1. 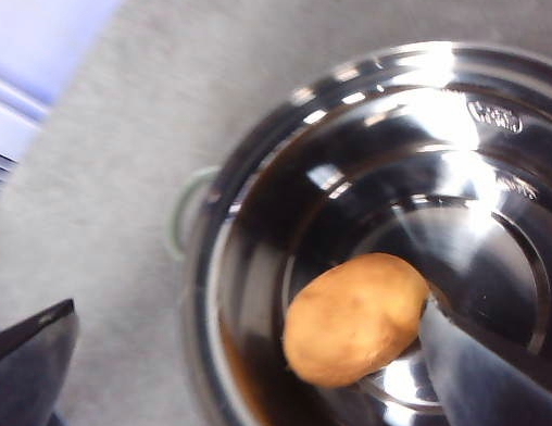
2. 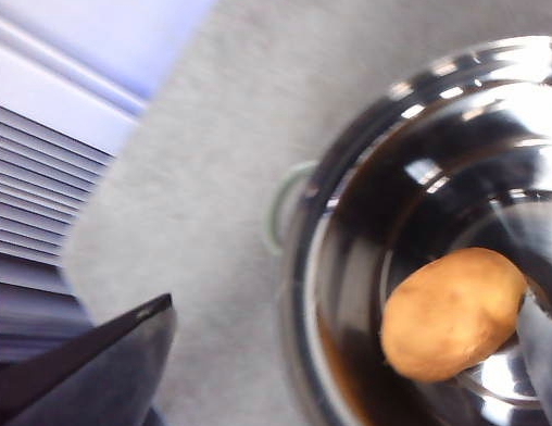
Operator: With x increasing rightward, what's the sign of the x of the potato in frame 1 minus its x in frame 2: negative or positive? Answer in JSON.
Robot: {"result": "negative"}
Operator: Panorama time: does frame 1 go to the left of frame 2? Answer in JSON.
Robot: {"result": "no"}
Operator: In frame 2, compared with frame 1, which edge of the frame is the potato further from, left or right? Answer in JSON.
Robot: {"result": "left"}
